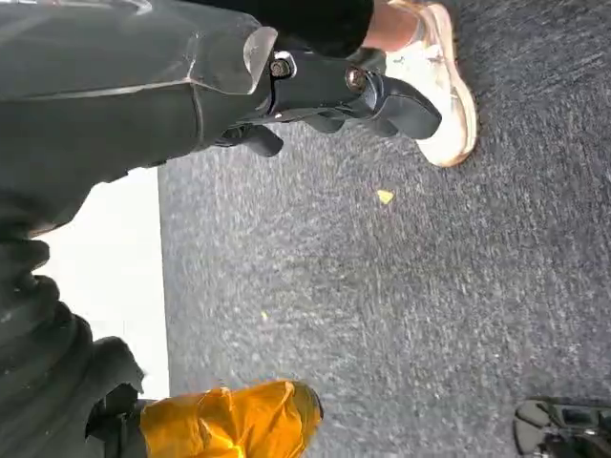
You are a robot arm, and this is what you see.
[INFO] point 72,271 z-depth (inches): 36.1
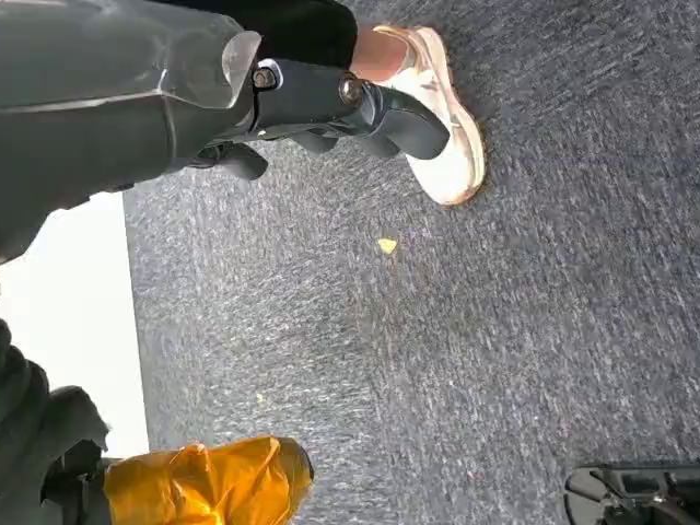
[INFO] point 287,221 z-depth (inches): 26.7
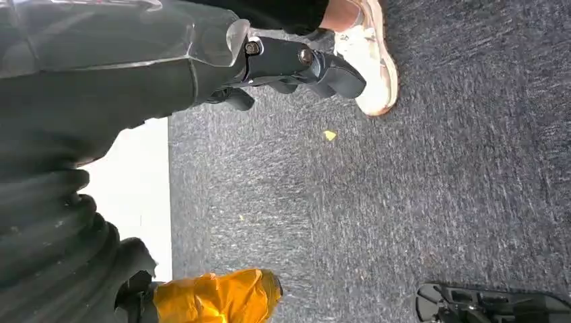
[INFO] point 462,228 z-depth (inches): 16.1
